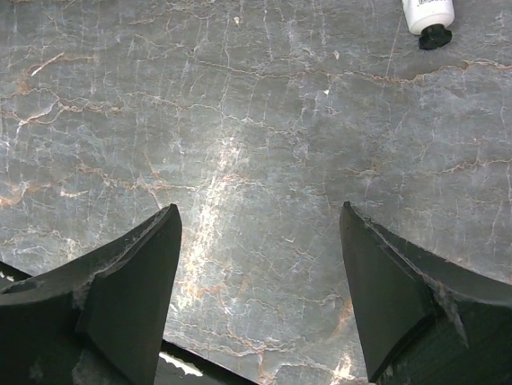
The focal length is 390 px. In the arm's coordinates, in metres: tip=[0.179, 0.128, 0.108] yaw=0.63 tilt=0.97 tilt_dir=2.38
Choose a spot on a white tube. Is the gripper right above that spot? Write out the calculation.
White tube: pixel (431, 2)
Where the gripper would land: (300, 205)
Offset right in the picture ~ 0.077 m
Offset up in the picture ~ 0.113 m
Picture right, in the arm's axes = (cos(yaw), sin(yaw)) = (cos(0.63), sin(0.63)) = (0.808, 0.589)
Picture up, in the arm's axes = (-sin(yaw), cos(yaw)) = (-0.589, 0.808)
Move = offset right * picture right + offset up * picture up = 0.077 * (0.808, 0.589) + 0.113 * (-0.589, 0.808) = (-0.004, 0.137) m
New position = tip + move = (0.179, 0.128) + (-0.004, 0.137) = (0.175, 0.265) m
Distance to move = sqrt((-0.004)**2 + 0.137**2) = 0.137 m
Lined up (within 0.02 m)? 0.137 >= 0.02, so no
